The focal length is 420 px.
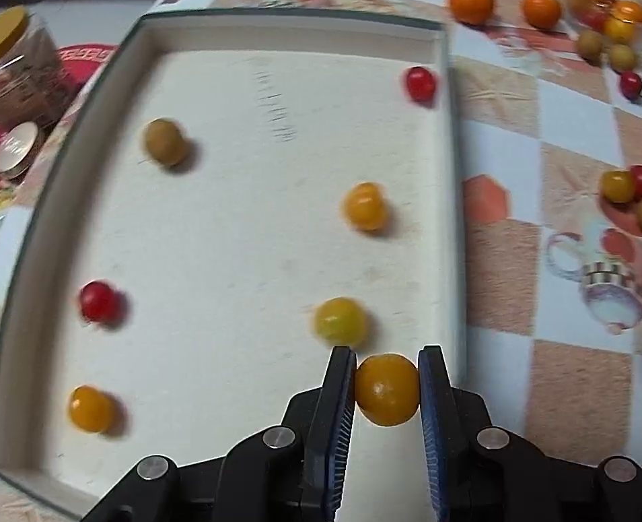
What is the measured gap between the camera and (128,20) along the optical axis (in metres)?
1.134

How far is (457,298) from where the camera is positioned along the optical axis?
159mm

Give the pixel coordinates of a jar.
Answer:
(7, 68)

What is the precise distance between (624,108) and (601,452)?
250mm

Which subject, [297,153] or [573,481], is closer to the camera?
[573,481]

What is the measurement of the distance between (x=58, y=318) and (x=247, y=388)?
113 millimetres

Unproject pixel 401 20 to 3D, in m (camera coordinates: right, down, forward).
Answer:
(0.046, -0.151, 0.226)

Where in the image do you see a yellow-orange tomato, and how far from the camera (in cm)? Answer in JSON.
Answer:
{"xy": [387, 391], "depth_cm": 11.1}

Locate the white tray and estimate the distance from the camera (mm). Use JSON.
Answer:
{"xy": [455, 196], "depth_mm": 176}

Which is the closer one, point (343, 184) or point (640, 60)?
point (343, 184)

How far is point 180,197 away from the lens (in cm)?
21.2

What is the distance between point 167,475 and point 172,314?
5.11 inches

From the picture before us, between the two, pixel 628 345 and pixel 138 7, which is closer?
pixel 628 345

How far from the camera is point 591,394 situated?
0.169 metres

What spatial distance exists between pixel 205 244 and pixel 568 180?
21.1 centimetres

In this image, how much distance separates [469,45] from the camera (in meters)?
0.262

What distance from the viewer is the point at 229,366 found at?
0.179 meters

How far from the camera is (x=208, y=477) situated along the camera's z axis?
73mm

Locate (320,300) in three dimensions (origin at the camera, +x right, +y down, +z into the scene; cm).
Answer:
(0.0, 1.8, 18.9)

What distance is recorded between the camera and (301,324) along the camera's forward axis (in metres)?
0.186
